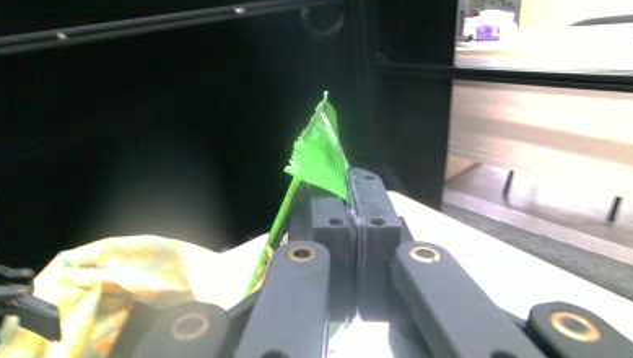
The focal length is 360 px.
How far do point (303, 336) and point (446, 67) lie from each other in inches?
50.37

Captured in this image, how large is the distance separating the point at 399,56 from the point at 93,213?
3.971 ft

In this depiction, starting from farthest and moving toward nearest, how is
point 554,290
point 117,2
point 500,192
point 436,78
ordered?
point 500,192, point 436,78, point 117,2, point 554,290

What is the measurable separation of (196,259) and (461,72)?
1091 mm

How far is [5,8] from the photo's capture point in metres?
0.865

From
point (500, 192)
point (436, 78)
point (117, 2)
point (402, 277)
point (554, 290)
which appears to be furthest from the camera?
point (500, 192)

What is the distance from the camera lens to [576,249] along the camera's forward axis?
4.585 feet

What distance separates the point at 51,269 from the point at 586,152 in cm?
156.3

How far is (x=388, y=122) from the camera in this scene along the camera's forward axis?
1500 millimetres

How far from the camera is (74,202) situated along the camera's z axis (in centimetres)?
108.1

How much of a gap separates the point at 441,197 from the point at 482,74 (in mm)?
521

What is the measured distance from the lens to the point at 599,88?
3.048ft

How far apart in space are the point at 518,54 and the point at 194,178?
125.6cm

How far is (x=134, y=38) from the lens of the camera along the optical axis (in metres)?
1.052

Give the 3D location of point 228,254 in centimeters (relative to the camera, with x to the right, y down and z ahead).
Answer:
(-13.2, 11.4, 53.0)

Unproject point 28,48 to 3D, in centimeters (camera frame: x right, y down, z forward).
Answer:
(-75.0, -34.1, 89.6)

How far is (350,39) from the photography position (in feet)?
4.754

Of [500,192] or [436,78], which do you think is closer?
[436,78]

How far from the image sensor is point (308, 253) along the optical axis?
0.236 ft

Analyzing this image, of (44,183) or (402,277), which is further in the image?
(44,183)

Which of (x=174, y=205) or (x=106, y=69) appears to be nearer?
(x=106, y=69)

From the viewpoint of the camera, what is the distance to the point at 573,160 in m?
1.330

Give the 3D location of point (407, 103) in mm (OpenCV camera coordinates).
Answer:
(353, -294, 1376)
